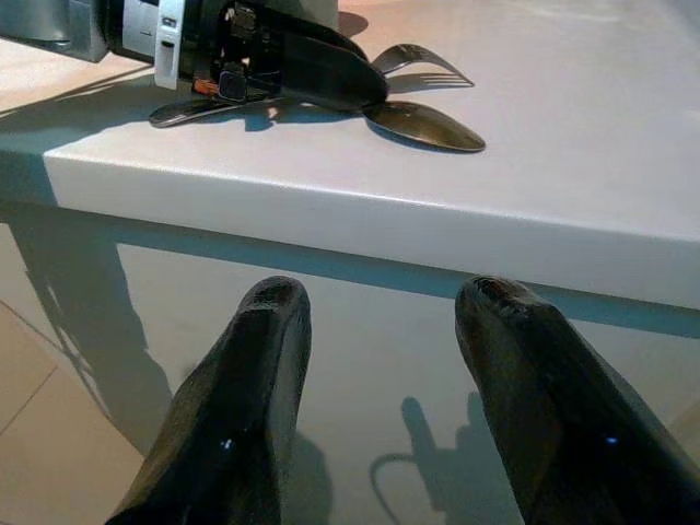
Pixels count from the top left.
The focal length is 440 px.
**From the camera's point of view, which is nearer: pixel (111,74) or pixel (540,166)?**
Pixel (540,166) is the nearer one.

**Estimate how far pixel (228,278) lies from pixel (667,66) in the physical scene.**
29.4 cm

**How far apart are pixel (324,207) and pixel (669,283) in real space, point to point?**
Straight line: 14.2 cm.

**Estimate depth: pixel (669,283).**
It's 17.2 cm away.

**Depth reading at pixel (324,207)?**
That's 19.3 cm.

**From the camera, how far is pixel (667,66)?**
The depth is 26.6 cm.

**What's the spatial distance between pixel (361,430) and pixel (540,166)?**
Somewhere around 26.0 cm.

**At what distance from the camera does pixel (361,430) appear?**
36.4 cm or so.

